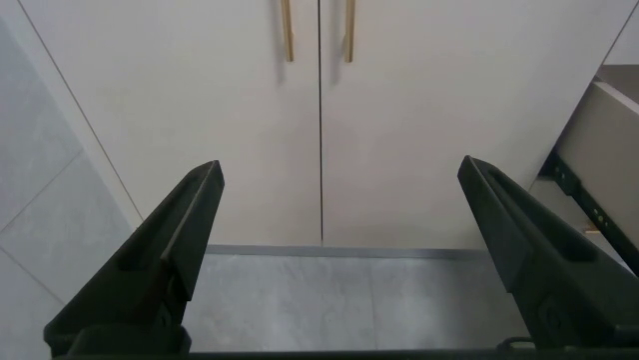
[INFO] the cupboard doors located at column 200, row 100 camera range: 19.9in.
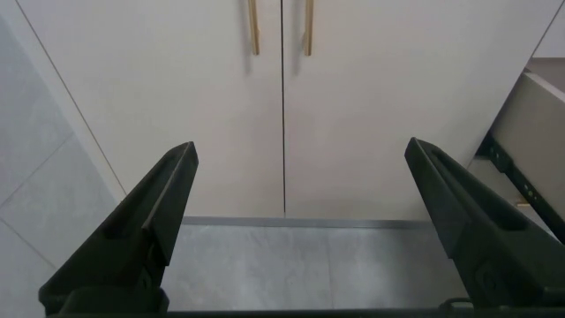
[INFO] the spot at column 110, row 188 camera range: 26.6in.
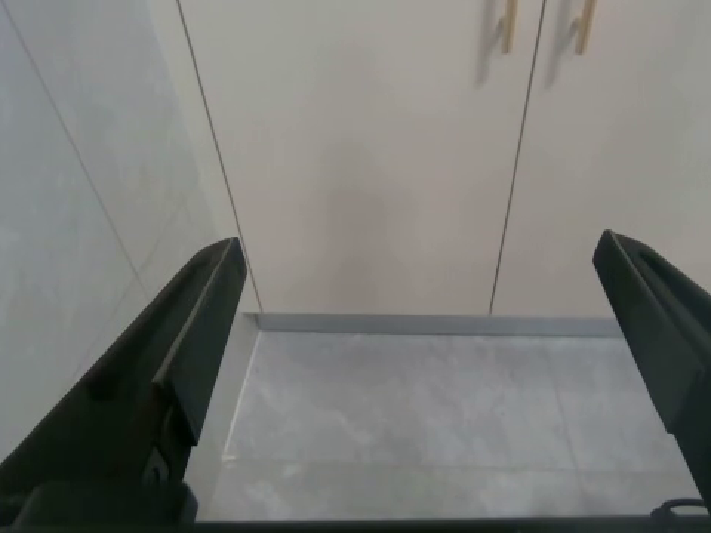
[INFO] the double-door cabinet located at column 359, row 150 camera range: 24.8in.
